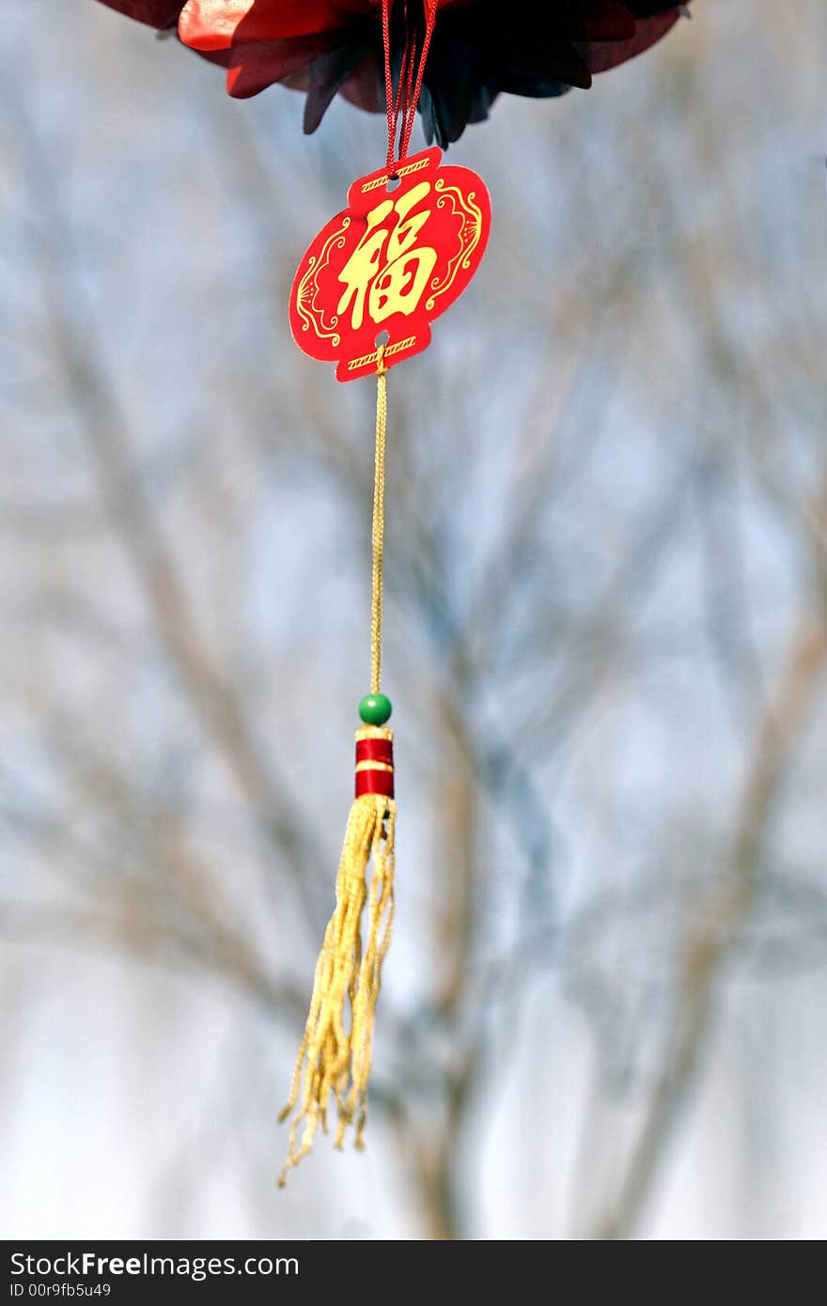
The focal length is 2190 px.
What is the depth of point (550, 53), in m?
0.680
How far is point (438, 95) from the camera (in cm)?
69.7
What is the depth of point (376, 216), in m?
0.629
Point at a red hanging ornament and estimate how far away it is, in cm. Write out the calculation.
Location: (389, 264)
Opposite edges: (314, 355), (468, 170)
Size in the image = √((468 − 314)² + (355 − 170)²) = 241 px
Physical size ≈ 6.9 cm
Depth = focal length × physical size / size in the image = 2190 × 6.9 / 241 = 62.7 cm
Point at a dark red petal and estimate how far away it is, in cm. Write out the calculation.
Location: (629, 47)
Opposite edges: (586, 66), (679, 14)
Size in the image = √((679 − 586)² + (66 − 14)²) = 107 px
Physical size ≈ 3.4 cm
Depth = focal length × physical size / size in the image = 2190 × 3.4 / 107 = 69.6 cm
